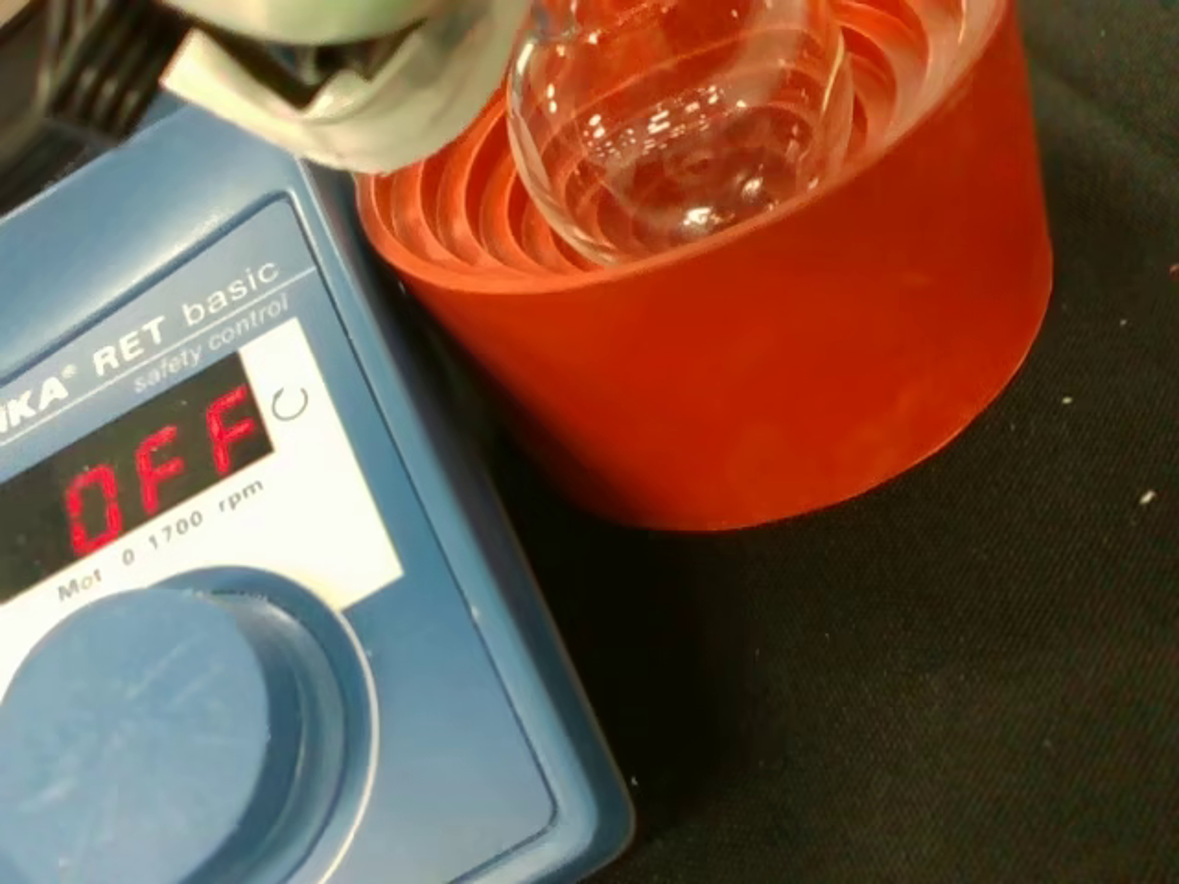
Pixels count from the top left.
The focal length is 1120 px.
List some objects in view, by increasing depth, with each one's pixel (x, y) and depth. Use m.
- blue hotplate stirrer: [268, 617], 0.120 m
- red flask stand: [809, 354], 0.137 m
- clear glass flask: [638, 127], 0.154 m

